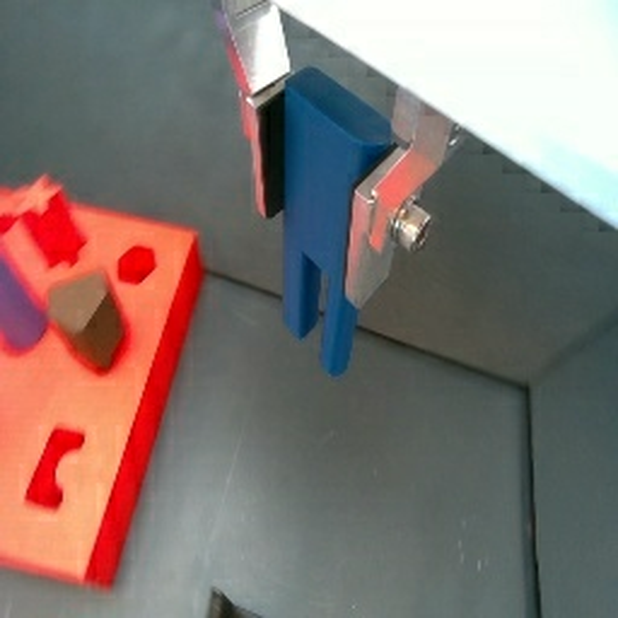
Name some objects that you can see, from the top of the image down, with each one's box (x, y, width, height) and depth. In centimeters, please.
black plastic part: [261, 92, 24, 125], 12.8 cm
red shape sorter board: [0, 179, 203, 408], 27.7 cm
red star block: [22, 191, 65, 77], 31.5 cm
brown hexagonal block: [48, 270, 78, 99], 26.2 cm

